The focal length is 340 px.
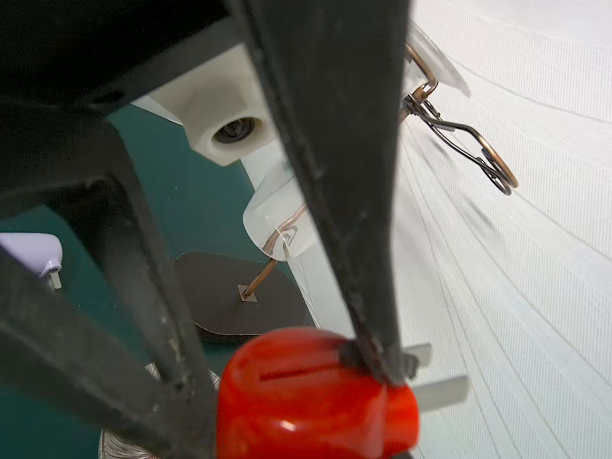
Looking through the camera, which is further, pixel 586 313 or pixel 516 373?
pixel 516 373

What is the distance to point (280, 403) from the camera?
0.213ft

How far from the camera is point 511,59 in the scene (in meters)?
0.426

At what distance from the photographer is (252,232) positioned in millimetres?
279

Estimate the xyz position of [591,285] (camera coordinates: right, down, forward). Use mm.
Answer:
(284, 53, 350)

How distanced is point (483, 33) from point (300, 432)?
1.722 ft

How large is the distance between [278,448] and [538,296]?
0.409 meters

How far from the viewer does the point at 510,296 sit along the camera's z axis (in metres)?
0.397

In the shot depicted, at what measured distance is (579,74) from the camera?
37.7 centimetres

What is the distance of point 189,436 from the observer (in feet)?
0.241

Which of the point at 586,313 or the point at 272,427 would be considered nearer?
the point at 272,427

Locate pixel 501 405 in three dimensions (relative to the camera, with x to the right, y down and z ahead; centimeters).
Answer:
(22.1, 18.8, 39.2)

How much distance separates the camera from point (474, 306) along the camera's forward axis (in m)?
0.422

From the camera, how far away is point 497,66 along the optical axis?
43.5cm

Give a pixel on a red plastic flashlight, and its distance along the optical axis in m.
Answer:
(300, 458), 0.062 m

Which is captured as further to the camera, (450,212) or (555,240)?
(450,212)

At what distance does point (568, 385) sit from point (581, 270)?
0.111 meters
